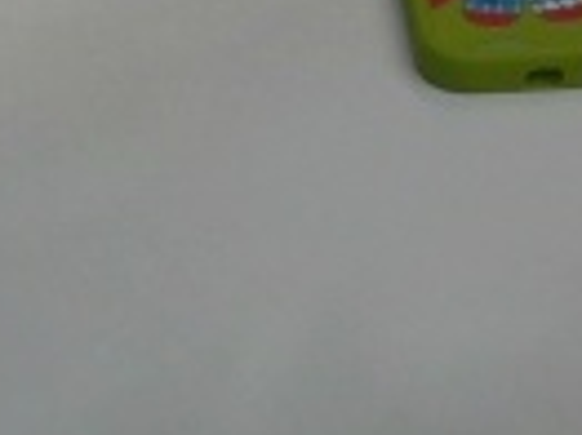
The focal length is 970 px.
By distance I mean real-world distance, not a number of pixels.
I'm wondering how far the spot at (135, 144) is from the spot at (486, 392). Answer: approx 0.126 meters
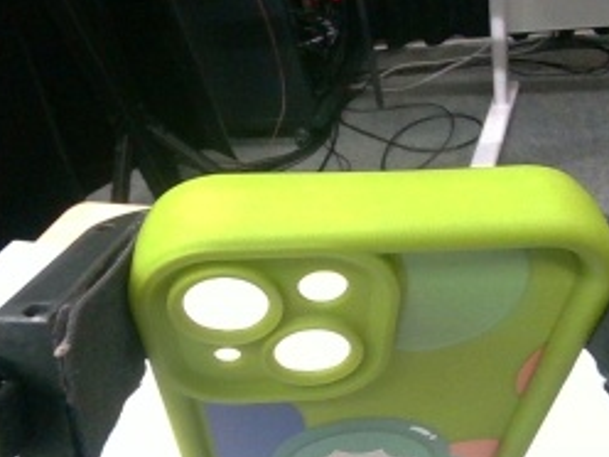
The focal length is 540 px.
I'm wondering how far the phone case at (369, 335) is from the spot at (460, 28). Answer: approx 2.232 meters
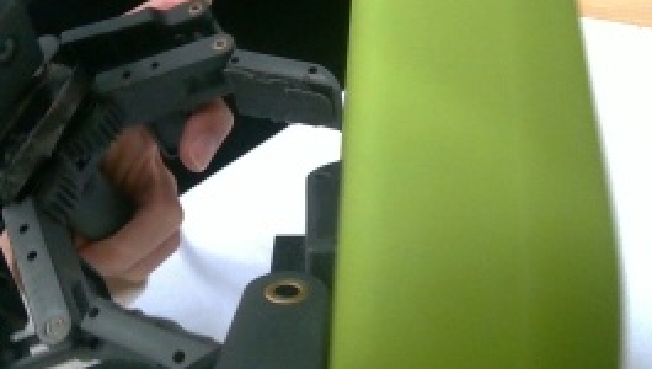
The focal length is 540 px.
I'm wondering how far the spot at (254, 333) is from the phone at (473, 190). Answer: approx 0.034 meters
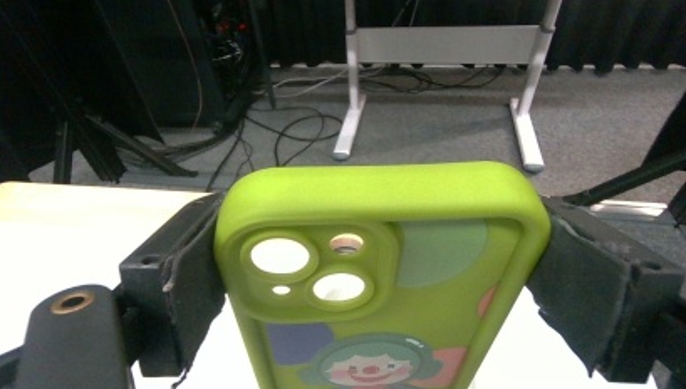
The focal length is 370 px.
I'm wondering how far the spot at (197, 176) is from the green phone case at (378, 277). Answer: approx 1.559 meters
